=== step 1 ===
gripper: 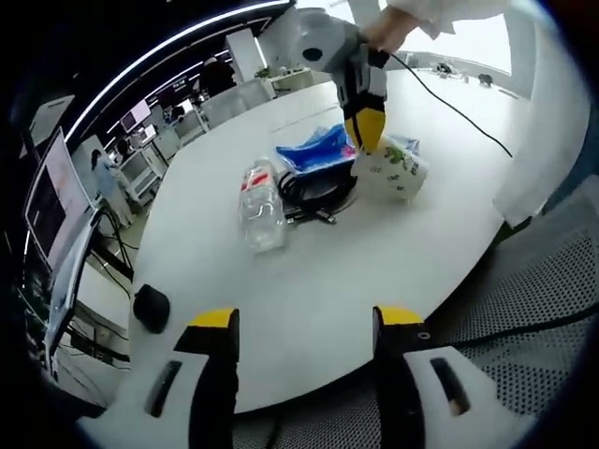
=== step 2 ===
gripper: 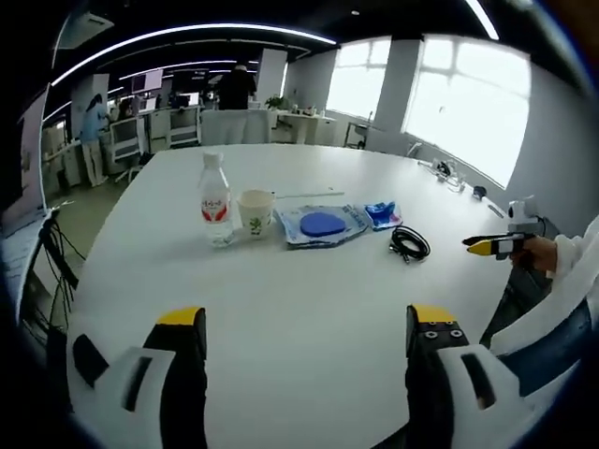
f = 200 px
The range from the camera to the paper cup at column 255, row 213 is 34.4 cm.
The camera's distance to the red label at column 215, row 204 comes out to 29.7 cm.
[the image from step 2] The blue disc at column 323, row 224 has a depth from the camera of 44.4 cm.
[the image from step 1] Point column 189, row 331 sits 8.1 cm from the camera.
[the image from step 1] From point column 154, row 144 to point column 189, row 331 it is 411.3 cm.
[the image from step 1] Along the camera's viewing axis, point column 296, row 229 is 25.2 cm out.
